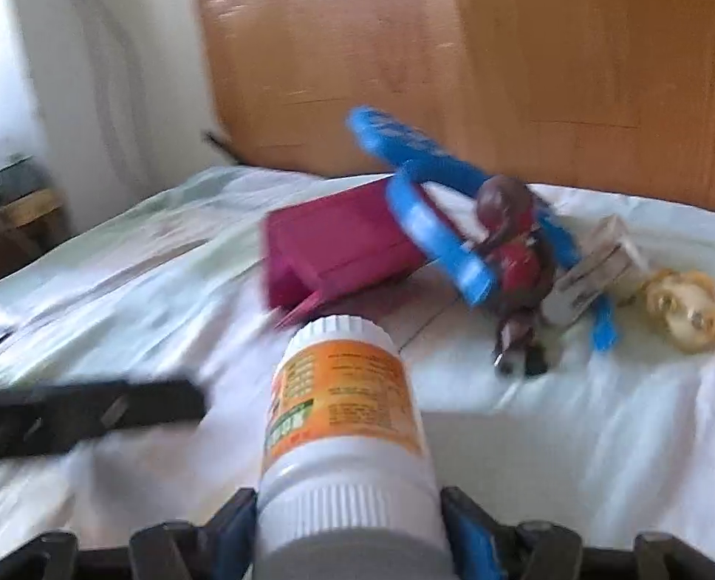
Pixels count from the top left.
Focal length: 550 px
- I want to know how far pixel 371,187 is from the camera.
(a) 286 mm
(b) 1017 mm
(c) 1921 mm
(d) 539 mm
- (a)
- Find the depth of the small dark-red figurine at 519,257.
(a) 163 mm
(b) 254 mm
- (b)
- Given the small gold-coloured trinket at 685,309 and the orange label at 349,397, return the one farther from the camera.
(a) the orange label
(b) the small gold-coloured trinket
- (b)
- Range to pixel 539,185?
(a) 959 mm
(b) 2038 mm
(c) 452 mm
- (c)
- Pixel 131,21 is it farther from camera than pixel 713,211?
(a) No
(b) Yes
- (b)
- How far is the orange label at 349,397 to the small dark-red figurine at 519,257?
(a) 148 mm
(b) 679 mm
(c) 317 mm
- (a)
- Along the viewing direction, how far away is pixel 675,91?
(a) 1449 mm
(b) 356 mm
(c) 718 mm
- (b)
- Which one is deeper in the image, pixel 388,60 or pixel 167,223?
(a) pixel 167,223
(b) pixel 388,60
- (a)
